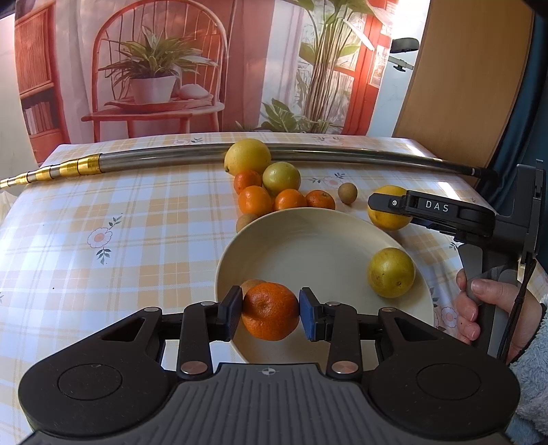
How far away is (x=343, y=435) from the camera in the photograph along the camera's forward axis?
3.7 cm

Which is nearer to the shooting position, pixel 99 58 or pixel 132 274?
pixel 132 274

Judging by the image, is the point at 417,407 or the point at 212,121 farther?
the point at 212,121

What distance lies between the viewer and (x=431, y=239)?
0.30 m

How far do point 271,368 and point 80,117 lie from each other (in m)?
0.89

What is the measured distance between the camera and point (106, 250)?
0.23 m

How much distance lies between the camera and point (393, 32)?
0.55m

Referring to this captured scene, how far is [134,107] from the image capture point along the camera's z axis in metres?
0.63

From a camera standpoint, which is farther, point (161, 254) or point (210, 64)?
point (210, 64)

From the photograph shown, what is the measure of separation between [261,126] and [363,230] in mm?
619

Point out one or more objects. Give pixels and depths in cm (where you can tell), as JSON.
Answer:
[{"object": "big yellow citrus", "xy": [246, 157], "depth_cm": 31.0}, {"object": "lemon", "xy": [386, 219], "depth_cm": 26.3}, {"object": "orange mandarin", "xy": [271, 316], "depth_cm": 13.2}, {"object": "yellow-green citrus", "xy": [390, 272], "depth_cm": 20.3}, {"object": "small brown fruit", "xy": [252, 283]}, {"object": "checked tablecloth", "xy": [120, 222], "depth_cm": 25.8}]

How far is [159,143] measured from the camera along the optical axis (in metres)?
0.40

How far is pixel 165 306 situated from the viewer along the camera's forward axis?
0.647ft

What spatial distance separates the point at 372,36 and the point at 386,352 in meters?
0.85

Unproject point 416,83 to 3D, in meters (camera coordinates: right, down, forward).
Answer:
(0.415, -0.417, 0.544)

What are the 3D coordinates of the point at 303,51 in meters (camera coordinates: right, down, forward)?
(0.101, -0.516, 0.602)

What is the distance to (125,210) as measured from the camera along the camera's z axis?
0.27 m

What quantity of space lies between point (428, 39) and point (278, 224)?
690mm
